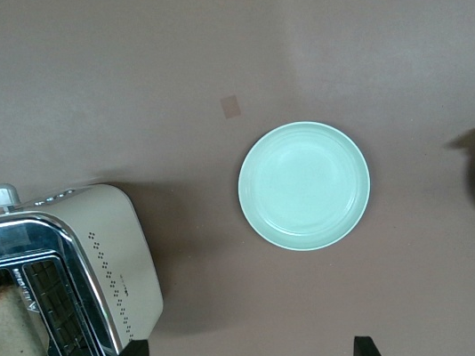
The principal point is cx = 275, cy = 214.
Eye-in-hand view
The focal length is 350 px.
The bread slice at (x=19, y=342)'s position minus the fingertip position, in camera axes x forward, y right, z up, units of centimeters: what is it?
(23.3, -28.8, -8.6)
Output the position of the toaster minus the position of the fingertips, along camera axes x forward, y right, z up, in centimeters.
(21.2, -21.4, 2.7)
